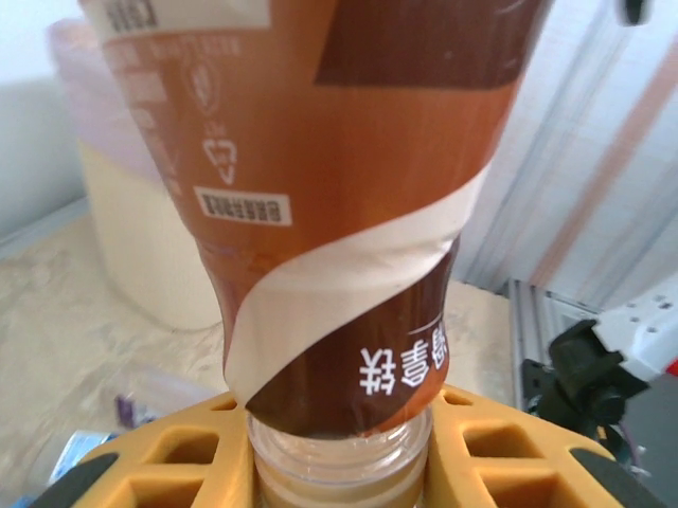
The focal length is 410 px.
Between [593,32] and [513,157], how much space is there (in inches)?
7.67

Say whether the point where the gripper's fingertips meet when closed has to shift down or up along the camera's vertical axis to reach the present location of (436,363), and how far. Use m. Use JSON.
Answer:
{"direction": "up", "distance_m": 0.016}

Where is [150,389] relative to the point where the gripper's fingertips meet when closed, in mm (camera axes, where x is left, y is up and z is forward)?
(170, -94, 285)

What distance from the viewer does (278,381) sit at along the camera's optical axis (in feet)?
0.195

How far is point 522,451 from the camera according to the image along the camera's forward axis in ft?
0.215

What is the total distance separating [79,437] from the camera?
0.338 m

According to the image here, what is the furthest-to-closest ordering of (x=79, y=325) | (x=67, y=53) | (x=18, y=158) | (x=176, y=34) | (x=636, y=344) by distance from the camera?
(x=18, y=158)
(x=79, y=325)
(x=636, y=344)
(x=67, y=53)
(x=176, y=34)

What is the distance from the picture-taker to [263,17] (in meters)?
0.040

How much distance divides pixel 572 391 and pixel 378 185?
19.06 inches

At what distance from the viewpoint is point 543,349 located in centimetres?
63.5

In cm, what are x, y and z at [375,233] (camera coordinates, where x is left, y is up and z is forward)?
(-0.5, 0.2, 5.0)

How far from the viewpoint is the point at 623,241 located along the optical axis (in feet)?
2.244

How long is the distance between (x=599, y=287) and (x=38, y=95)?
3.230 ft

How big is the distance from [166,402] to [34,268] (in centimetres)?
32.8

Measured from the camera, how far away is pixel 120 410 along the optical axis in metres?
0.376

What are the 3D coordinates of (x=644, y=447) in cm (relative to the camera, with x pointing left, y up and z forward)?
(-40.4, -25.6, 53.4)

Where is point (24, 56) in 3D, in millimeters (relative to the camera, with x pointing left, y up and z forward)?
(447, 281, 590)

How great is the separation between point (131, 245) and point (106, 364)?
0.448 feet

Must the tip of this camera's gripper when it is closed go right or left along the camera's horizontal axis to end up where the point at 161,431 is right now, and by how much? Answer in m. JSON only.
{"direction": "left", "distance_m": 0.031}

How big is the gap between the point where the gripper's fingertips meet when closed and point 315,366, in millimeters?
41

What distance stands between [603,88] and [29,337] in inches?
32.03

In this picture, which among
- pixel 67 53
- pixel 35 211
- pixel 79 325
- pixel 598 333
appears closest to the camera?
pixel 67 53

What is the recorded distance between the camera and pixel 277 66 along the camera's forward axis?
4.2 cm

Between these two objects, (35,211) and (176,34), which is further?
(35,211)

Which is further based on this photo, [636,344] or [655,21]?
[655,21]

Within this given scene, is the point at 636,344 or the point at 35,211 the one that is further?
the point at 35,211

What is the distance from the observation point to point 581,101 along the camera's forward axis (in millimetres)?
603
